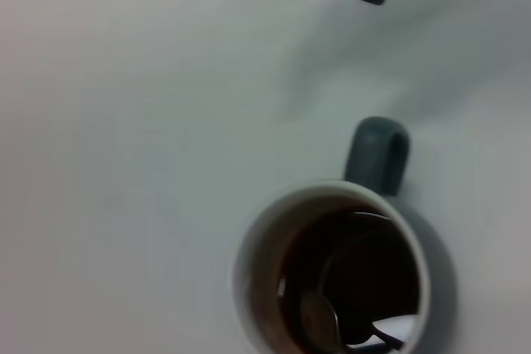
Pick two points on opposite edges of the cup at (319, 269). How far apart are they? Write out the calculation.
Physical size ≈ 9.2 cm
Opposite edges: (231, 299), (434, 232)
Apparent size = √((434 - 231)² + (299 - 232)²) = 214 px
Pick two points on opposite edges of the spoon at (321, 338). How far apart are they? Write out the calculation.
Physical size ≈ 1.2 cm
Opposite edges: (313, 342), (338, 331)
Apparent size = √((338 - 313)² + (342 - 331)²) = 27 px
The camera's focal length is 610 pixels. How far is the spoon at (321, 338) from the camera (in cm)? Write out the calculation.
Depth = focal length · physical size / apparent size = 610 · 1.2 / 27 = 27.1 cm
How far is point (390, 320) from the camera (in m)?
0.257
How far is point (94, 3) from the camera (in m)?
0.400
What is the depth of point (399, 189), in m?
0.273
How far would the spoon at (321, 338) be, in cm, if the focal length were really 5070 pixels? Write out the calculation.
Depth = focal length · physical size / apparent size = 5070 · 1.2 / 27 = 225.3 cm
